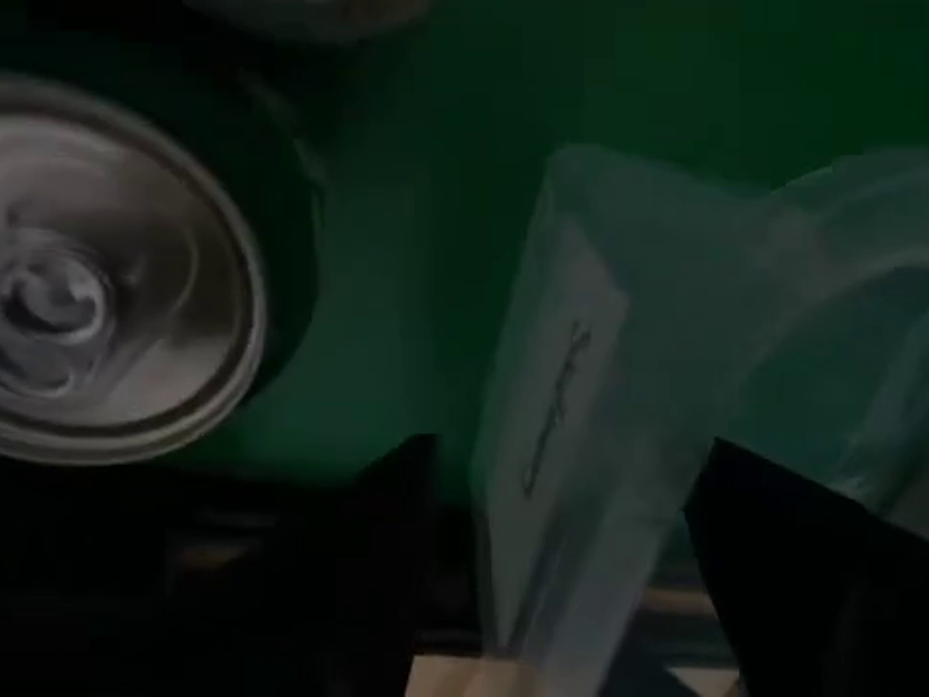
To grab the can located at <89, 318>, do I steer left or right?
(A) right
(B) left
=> B
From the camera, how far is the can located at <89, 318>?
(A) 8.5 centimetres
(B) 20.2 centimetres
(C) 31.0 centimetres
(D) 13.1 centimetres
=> A
